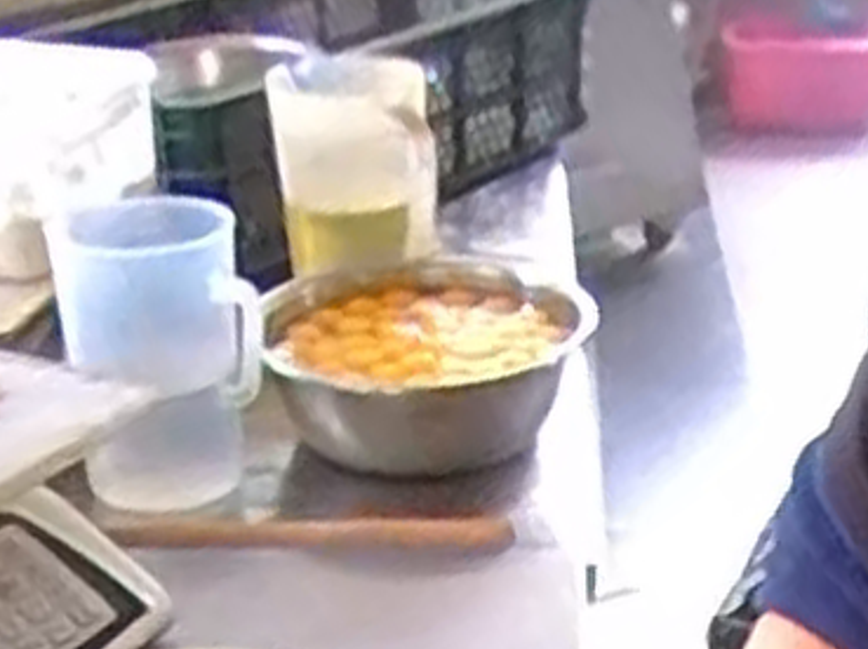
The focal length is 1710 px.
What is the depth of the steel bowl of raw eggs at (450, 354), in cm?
138.1
